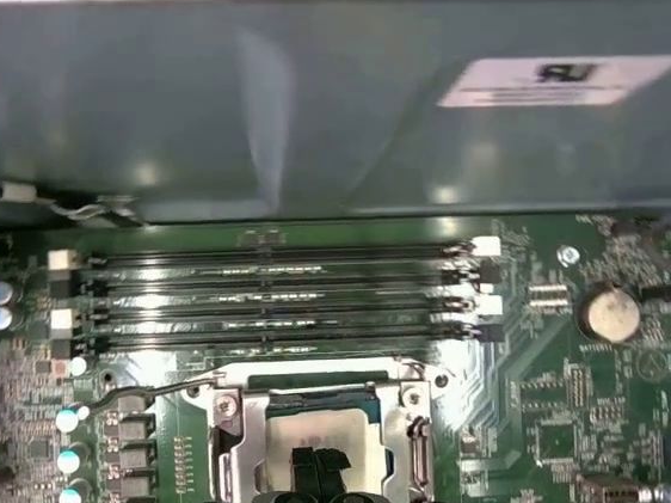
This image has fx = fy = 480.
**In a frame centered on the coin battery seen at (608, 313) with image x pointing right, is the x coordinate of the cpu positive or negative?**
negative

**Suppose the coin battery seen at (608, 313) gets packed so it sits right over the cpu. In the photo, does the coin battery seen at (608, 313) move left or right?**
left

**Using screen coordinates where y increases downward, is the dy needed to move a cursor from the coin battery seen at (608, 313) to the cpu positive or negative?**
positive

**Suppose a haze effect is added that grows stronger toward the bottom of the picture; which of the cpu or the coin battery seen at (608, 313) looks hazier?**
the cpu

